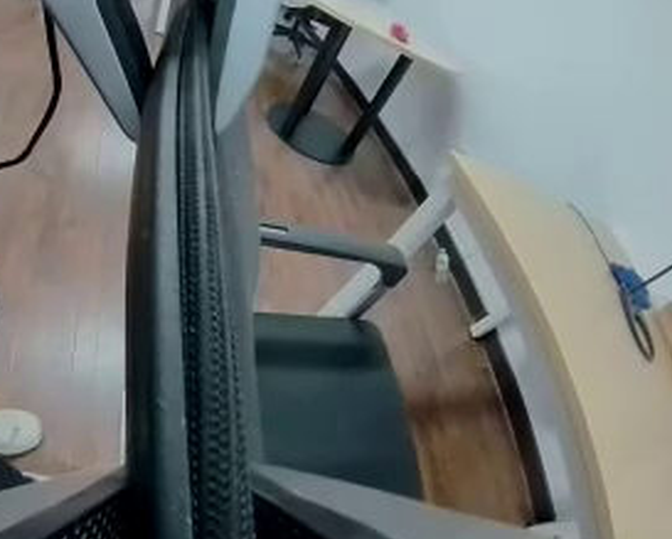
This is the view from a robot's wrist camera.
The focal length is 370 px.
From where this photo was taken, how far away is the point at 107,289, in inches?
about 40.3 in
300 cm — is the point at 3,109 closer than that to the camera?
yes
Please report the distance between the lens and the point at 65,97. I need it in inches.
about 54.9 in
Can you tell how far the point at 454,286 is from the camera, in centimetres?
about 213.5 cm
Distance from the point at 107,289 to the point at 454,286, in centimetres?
about 175.4 cm
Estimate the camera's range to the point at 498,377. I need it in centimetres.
about 189.5 cm
